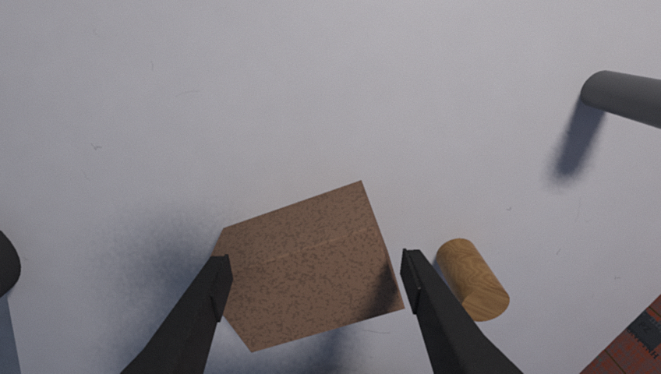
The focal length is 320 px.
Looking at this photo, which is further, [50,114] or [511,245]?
[511,245]

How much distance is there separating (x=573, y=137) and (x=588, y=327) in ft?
0.627

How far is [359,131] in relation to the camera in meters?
0.197

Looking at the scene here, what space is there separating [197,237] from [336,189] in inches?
4.11

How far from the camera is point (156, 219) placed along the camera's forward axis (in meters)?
0.221

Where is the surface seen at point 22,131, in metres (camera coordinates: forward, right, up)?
(0.190, -0.181, 0.033)

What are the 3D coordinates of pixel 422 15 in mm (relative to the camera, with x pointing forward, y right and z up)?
(170, 48, 89)

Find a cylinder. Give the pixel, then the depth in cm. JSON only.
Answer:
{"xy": [471, 280], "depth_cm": 20.1}

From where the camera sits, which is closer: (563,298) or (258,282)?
(258,282)

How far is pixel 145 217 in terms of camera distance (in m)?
0.220

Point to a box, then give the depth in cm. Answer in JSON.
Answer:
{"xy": [308, 269], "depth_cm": 17.5}

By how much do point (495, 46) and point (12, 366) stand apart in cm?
200.0

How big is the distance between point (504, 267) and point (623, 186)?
95 mm

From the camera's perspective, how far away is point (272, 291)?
181 millimetres

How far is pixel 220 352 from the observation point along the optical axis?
285 mm

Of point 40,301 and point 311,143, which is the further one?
point 40,301

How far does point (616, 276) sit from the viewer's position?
25.9 centimetres

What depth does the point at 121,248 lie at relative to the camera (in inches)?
9.08

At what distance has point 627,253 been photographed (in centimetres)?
24.8
